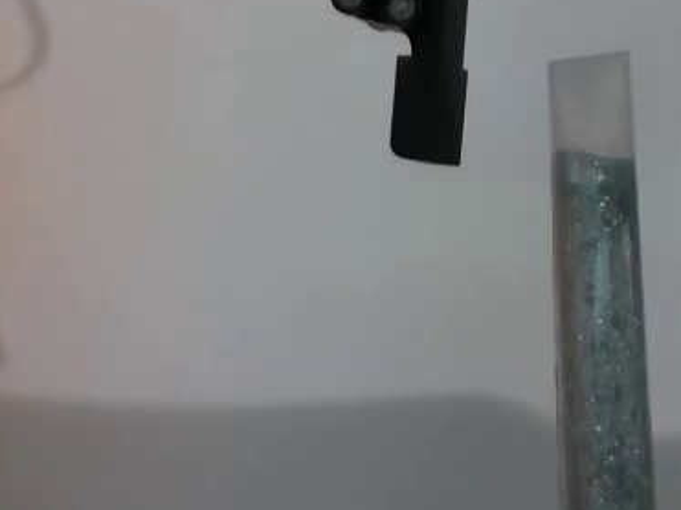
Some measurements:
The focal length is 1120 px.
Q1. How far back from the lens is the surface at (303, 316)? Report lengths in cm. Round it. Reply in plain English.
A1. Along the camera's viewing axis, the surface at (303, 316) is 32 cm out.

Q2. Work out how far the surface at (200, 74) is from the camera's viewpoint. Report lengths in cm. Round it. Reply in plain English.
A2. The surface at (200, 74) lies at roughly 35 cm from the camera.

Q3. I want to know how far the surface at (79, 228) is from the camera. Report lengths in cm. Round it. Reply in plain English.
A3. In camera coordinates, the surface at (79, 228) has a depth of 34 cm.

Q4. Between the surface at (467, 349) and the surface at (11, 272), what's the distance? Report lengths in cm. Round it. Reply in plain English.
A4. The distance from the surface at (467, 349) to the surface at (11, 272) is 14 cm.

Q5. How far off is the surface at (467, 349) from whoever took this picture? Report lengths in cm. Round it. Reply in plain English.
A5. The depth of the surface at (467, 349) is 31 cm.

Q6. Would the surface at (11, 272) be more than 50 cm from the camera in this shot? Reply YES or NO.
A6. NO

